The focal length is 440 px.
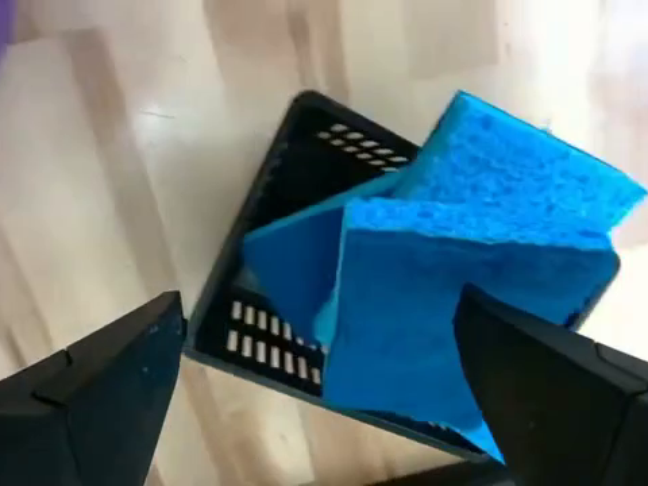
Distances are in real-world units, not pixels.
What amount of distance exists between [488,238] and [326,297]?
0.321 feet

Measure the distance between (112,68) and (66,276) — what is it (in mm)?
103

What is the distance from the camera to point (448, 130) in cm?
13.1

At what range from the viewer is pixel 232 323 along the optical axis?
0.191 meters

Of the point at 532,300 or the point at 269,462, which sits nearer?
the point at 532,300

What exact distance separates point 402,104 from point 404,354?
0.443 ft

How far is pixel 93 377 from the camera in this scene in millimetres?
62

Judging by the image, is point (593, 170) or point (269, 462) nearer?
point (593, 170)

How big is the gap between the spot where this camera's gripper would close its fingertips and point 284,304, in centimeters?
8.3

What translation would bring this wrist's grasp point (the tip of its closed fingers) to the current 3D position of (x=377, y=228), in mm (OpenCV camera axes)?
(12, -21, -7)

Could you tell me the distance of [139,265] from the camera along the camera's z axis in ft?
0.705

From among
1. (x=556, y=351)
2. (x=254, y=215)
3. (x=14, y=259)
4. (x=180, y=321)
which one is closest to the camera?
(x=556, y=351)

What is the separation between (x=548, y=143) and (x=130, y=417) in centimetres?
13.0

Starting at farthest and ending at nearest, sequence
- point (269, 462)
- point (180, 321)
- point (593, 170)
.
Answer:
point (269, 462) > point (593, 170) > point (180, 321)

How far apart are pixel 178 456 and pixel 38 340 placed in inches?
4.05

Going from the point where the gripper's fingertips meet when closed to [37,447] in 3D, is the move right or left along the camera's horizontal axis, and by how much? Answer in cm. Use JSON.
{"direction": "left", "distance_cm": 3.5}

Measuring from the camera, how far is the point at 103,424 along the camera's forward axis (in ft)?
0.215

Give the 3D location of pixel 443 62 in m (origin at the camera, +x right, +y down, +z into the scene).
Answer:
(0.056, -0.086, 0.215)

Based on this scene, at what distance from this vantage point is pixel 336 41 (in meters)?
0.204

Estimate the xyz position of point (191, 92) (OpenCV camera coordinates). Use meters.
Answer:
(-0.062, -0.070, 0.198)

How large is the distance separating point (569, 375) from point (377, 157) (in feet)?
0.428

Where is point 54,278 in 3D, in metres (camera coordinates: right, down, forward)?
(-0.135, 0.018, 0.208)

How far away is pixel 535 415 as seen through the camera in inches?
3.17

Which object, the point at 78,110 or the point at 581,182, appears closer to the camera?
the point at 581,182

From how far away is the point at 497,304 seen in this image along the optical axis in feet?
0.321

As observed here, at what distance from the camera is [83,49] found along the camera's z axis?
0.185 metres

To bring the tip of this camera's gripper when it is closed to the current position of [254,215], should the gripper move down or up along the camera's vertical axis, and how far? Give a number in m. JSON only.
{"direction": "up", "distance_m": 0.029}
